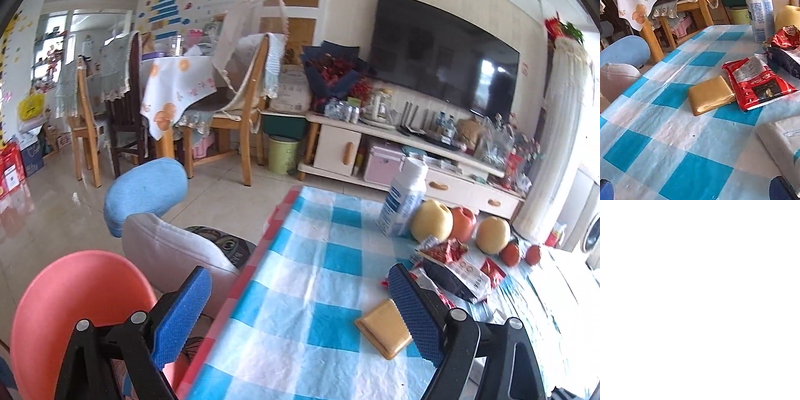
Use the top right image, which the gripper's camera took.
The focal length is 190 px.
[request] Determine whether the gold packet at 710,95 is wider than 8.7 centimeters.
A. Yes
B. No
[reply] B
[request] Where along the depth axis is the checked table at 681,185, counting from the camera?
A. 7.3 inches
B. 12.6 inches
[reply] A
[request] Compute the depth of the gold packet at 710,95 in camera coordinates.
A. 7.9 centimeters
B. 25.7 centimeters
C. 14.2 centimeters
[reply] B
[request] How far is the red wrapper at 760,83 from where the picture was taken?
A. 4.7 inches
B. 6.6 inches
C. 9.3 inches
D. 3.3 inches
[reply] C
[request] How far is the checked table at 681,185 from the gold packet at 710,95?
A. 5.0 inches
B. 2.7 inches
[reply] A
